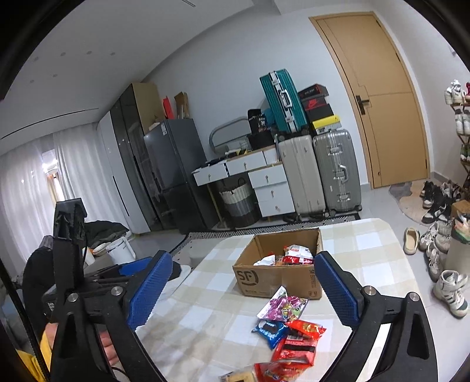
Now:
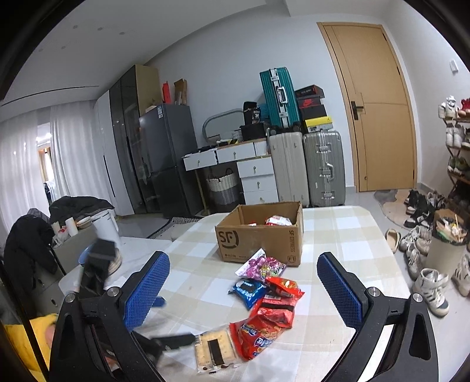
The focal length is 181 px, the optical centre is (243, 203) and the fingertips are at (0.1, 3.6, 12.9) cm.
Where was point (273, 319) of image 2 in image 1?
[295, 360]
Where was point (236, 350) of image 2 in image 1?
out of view
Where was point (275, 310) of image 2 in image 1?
[297, 352]
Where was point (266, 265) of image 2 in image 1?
[287, 304]
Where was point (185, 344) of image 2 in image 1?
out of view
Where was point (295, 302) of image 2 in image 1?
[317, 342]
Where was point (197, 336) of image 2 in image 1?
[224, 377]
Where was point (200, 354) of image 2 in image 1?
out of view
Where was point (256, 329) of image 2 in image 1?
[279, 374]
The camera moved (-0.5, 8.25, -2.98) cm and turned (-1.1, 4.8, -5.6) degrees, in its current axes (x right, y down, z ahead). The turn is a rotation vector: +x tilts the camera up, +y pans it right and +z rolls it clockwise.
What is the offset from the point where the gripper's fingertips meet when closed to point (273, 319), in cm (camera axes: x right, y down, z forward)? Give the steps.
Match in image 1: (295, 360)
Lens distortion: too large to triangulate
Estimated depth ≈ 26.2 cm
Right of the camera ≈ 5.1 cm
Down from the camera ≈ 19.9 cm
Offset = (right, down, depth) − fingertips = (5.1, 19.9, 26.2) − (0.1, 3.6, 12.9) = (5.0, 16.3, 13.3) cm
If I closed now, would that point be between the fingertips? no
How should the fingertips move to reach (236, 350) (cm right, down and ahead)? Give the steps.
Match in image 1: out of view, so can't triangulate
Estimated depth ≈ 22.4 cm
Right of the camera ≈ -1.2 cm
Down from the camera ≈ 24.2 cm
Offset = (right, down, depth) − fingertips = (-1.2, 24.2, 22.4) − (0.1, 3.6, 12.9) = (-1.3, 20.6, 9.5) cm
If I closed now, would that point be between the fingertips? no
